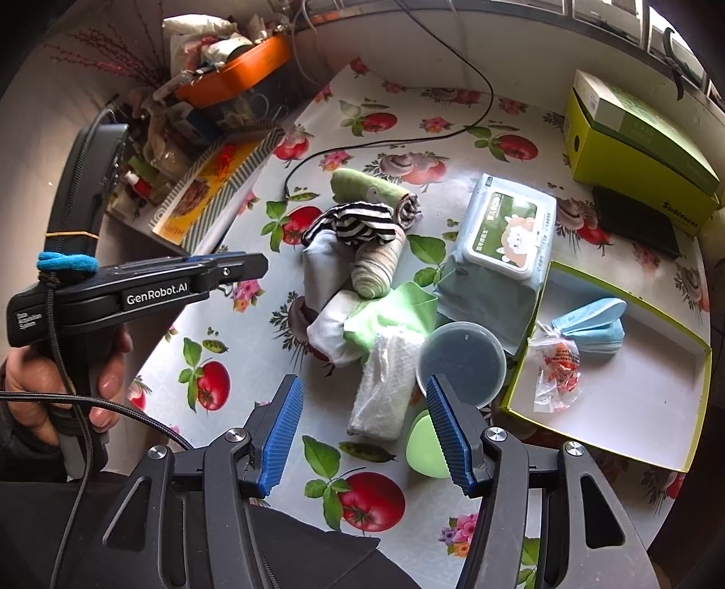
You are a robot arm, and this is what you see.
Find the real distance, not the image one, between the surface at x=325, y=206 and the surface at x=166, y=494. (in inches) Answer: 14.9 inches
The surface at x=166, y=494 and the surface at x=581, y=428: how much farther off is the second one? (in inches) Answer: 5.6 inches
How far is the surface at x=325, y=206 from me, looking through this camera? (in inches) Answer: 14.7 inches
